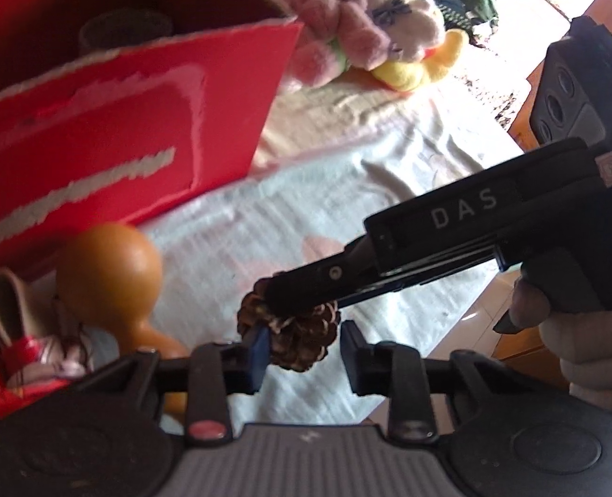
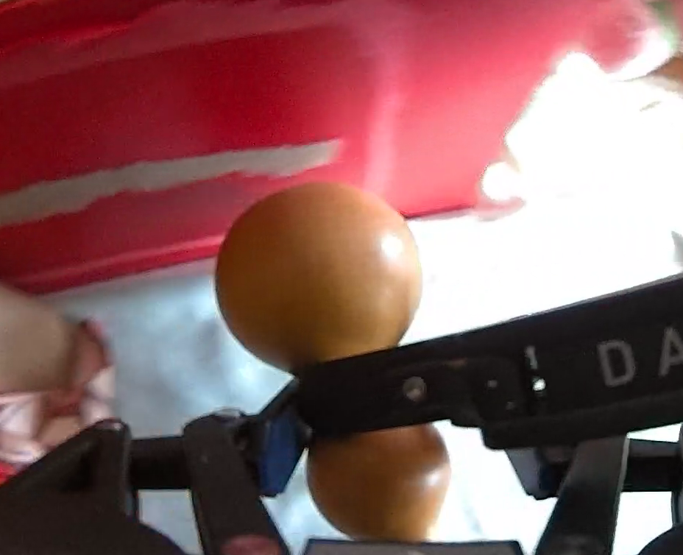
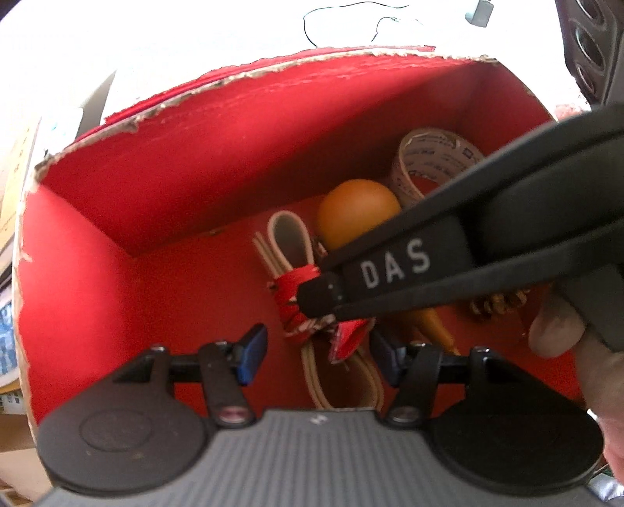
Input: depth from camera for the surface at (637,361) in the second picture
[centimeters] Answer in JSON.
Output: {"result_cm": 6.3}
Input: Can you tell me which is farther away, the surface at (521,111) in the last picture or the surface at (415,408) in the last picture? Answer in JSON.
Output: {"result": "surface at (521,111) in the last picture"}
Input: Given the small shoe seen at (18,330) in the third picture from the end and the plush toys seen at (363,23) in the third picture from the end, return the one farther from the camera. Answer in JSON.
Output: {"result": "plush toys"}
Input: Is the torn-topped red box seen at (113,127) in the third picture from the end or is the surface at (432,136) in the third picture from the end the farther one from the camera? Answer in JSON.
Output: {"result": "surface at (432,136) in the third picture from the end"}
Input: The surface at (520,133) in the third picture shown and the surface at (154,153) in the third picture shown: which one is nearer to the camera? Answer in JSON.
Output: {"result": "surface at (154,153) in the third picture shown"}
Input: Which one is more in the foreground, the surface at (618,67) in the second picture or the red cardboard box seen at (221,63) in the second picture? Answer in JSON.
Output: {"result": "red cardboard box seen at (221,63) in the second picture"}
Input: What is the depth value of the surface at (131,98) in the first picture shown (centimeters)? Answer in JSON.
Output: {"result_cm": 12.1}
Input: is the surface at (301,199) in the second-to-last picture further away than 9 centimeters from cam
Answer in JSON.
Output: {"result": true}
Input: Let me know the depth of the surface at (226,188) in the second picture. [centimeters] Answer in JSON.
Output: {"result_cm": 15.3}
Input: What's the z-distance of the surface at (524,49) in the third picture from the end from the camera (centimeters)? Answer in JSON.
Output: {"result_cm": 126.7}
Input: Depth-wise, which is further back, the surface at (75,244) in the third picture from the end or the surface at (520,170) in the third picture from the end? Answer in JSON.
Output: {"result": "surface at (75,244) in the third picture from the end"}
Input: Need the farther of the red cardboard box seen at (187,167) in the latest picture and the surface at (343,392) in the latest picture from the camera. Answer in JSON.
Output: {"result": "surface at (343,392) in the latest picture"}
